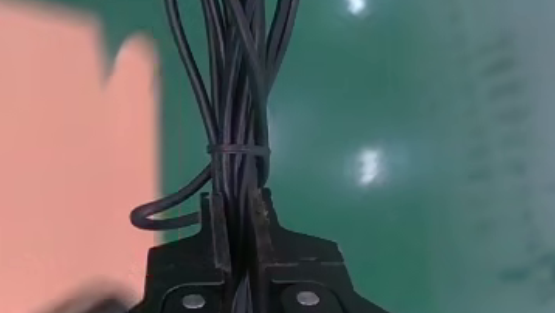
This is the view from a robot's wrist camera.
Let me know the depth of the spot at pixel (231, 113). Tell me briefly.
15.2cm from the camera.

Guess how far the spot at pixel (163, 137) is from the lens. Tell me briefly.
Maybe 62.5cm.

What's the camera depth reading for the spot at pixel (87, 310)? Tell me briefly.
51.7cm or so.

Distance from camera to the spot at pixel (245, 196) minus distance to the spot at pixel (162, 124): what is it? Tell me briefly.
I'd say -48.3cm.

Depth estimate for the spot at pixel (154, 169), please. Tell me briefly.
It's roughly 60.2cm from the lens.

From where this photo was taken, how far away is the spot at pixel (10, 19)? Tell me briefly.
Somewhere near 53.9cm.

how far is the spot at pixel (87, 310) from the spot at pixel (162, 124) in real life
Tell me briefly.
That's roughly 19.4cm.

